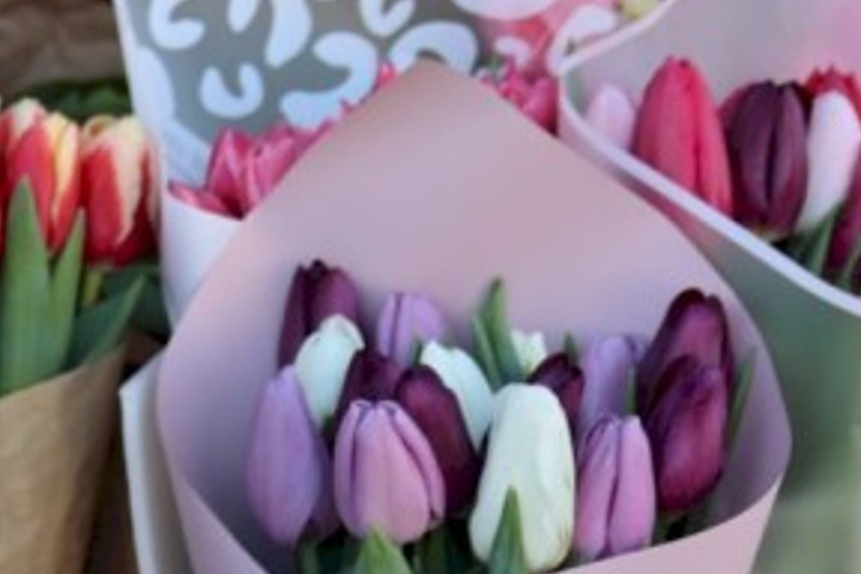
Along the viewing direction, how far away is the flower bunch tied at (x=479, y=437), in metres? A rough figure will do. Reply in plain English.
Close to 1.7 metres.
